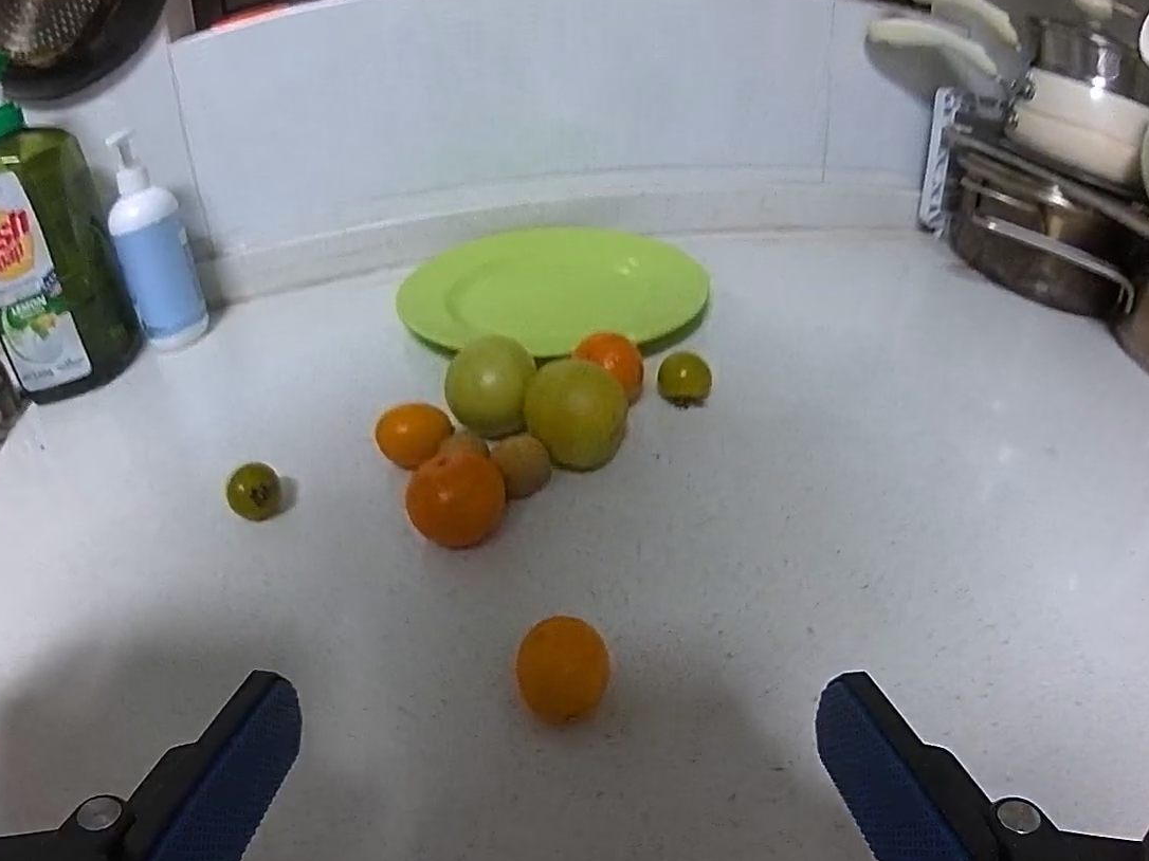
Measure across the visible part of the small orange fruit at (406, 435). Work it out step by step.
Actual size ≈ 3.5 cm
Opposite edges: (386, 456), (436, 406)
Size in the image = sqrt((436 - 386)^2 + (456 - 406)^2) = 71 px
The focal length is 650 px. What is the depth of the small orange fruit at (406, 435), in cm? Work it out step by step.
Distance = focal length * actual size / size in the image = 650 * 3.5 / 71 = 32.0 cm
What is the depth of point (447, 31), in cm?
43.3
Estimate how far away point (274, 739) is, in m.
0.096
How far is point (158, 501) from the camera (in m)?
0.322
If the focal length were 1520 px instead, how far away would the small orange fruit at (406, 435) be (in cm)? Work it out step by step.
Distance = focal length * actual size / size in the image = 1520 * 3.5 / 71 = 74.9 cm
